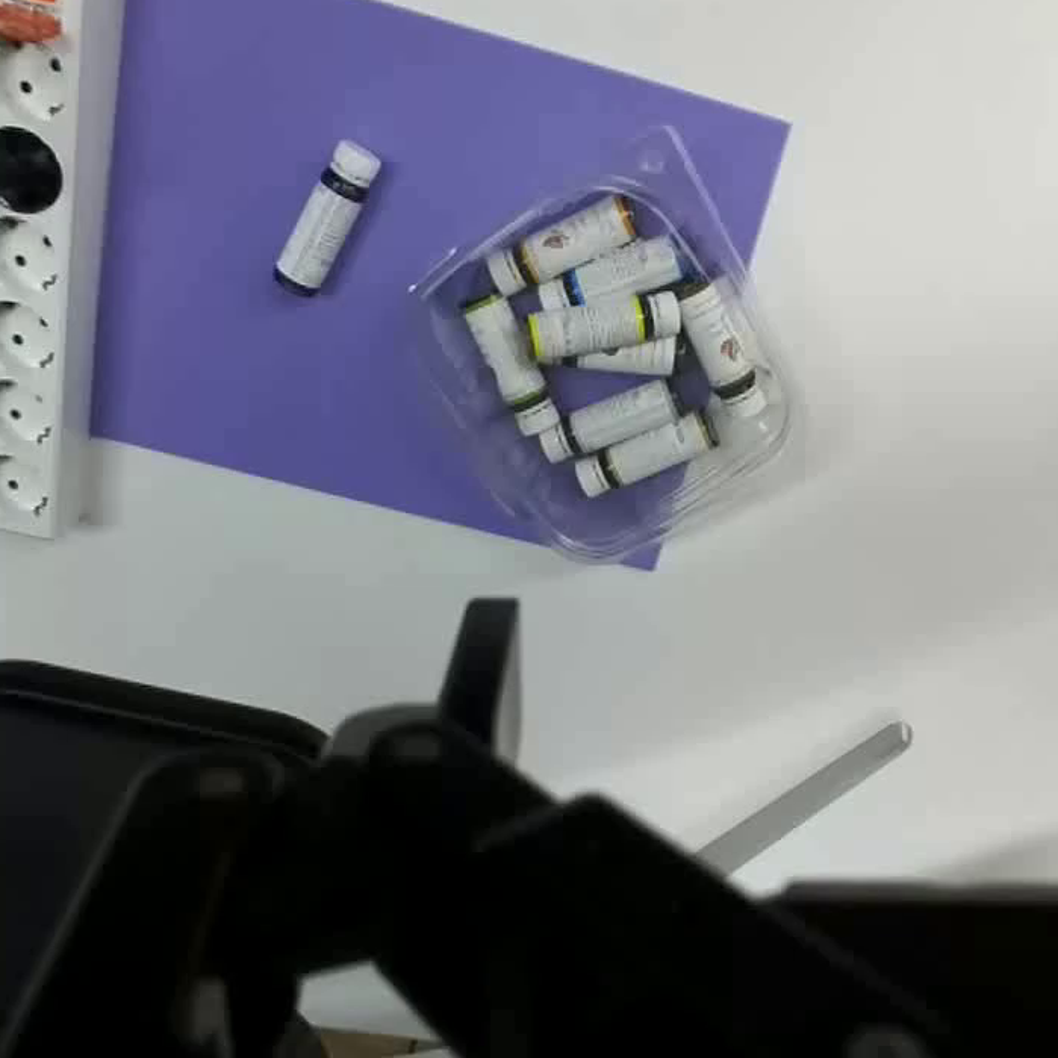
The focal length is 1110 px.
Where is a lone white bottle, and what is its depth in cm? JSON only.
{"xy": [327, 220], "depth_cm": 54.6}
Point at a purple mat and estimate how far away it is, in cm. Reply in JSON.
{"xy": [264, 376], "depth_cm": 60.5}
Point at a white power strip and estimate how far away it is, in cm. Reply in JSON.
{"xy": [41, 273], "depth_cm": 55.3}
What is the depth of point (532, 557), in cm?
65.4
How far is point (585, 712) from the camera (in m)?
0.701
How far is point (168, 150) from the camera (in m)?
0.556
